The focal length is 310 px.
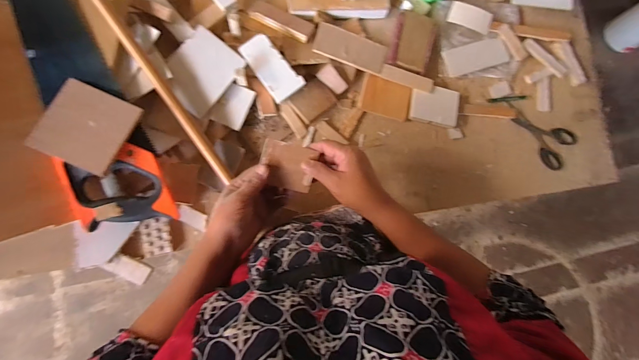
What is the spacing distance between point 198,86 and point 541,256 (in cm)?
153.3

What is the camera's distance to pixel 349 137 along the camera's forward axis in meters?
0.512

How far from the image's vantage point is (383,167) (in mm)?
520

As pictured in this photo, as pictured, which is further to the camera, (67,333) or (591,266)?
(591,266)

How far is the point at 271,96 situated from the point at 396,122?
21.6 cm

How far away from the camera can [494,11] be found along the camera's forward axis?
587 millimetres

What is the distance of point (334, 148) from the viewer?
403 millimetres

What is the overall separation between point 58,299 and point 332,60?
4.256 ft

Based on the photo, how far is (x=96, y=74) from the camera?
1.381 feet

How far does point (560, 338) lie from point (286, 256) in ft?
0.933

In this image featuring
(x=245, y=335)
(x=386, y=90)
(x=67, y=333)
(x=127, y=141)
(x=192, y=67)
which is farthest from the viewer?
(x=67, y=333)

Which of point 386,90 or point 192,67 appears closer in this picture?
point 192,67

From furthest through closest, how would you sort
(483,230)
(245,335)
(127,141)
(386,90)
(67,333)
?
(483,230), (67,333), (386,90), (127,141), (245,335)

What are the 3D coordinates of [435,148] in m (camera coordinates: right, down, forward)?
(0.201, -0.054, 0.533)

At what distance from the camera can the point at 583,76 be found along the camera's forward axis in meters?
0.597

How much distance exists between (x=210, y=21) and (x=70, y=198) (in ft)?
1.058

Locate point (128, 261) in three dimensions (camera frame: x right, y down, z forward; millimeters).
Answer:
(-271, 116, 438)

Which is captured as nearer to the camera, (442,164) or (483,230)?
(442,164)

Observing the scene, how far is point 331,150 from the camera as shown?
405 mm

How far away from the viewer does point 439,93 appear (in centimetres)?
53.3

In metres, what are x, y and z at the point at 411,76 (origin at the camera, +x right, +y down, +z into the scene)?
(0.157, -0.178, 0.528)

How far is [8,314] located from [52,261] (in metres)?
1.060

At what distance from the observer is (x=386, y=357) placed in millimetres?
209
